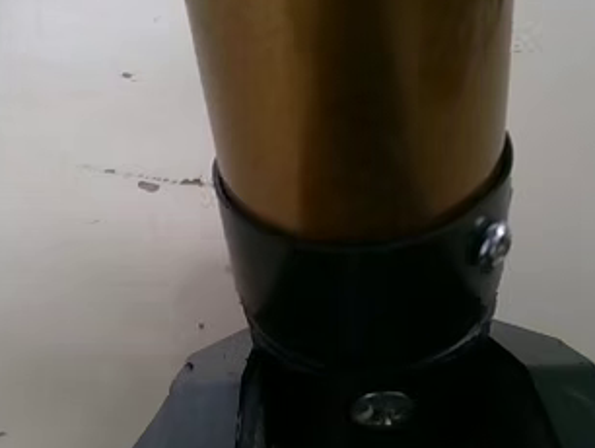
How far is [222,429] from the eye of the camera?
6.9 cm

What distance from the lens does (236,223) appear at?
7.2 cm

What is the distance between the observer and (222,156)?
0.070 metres

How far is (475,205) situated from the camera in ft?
0.223

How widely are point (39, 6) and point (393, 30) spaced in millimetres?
150

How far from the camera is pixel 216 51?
6.3cm

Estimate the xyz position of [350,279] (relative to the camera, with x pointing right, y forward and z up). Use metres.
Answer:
(0.005, 0.068, -0.005)

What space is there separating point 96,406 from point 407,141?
65 mm

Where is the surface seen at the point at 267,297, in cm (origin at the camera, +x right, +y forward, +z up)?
(-0.3, 7.4, -0.7)

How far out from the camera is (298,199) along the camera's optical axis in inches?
2.58

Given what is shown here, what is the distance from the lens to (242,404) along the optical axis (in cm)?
7.4

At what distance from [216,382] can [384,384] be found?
0.056 feet

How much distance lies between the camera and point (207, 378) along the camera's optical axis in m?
0.078

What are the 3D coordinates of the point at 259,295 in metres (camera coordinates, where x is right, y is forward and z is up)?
(-0.004, 0.075, -0.007)

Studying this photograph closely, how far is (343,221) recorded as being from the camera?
66mm
